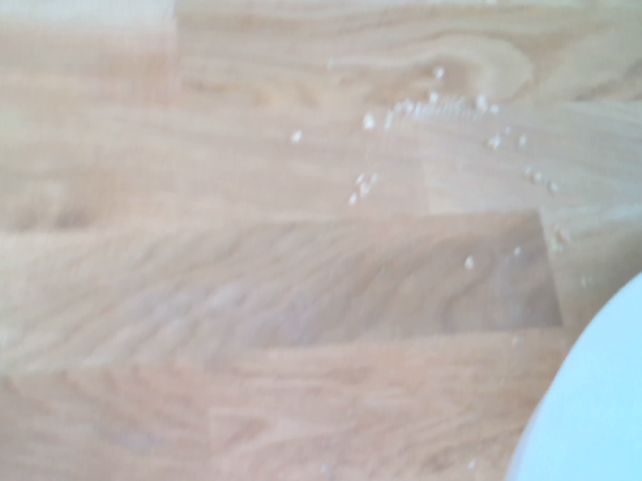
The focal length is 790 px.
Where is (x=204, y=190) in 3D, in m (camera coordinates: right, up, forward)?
(-0.045, 0.019, 0.303)

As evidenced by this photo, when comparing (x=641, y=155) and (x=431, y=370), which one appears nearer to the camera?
(x=431, y=370)

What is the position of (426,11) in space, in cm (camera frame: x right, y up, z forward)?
(4.7, 10.2, 35.3)

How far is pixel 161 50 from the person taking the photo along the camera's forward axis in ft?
1.03

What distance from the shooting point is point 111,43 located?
31.1 centimetres

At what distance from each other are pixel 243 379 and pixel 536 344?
117 millimetres

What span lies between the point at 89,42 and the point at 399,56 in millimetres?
130

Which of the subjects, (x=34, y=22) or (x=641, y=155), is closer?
(x=34, y=22)

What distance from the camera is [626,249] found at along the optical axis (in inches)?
13.40

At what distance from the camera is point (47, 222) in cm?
28.5

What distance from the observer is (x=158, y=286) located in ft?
0.94

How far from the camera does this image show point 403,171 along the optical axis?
0.33 meters

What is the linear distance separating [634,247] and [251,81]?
17.5cm

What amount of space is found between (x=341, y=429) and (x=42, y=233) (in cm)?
12.9

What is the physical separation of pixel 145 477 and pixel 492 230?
0.542ft

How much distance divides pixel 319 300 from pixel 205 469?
0.241ft

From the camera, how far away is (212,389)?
0.28 metres

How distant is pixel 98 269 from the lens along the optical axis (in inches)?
11.20

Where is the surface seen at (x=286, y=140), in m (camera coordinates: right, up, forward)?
(-0.014, 0.041, 0.317)

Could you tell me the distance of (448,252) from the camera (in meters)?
0.32
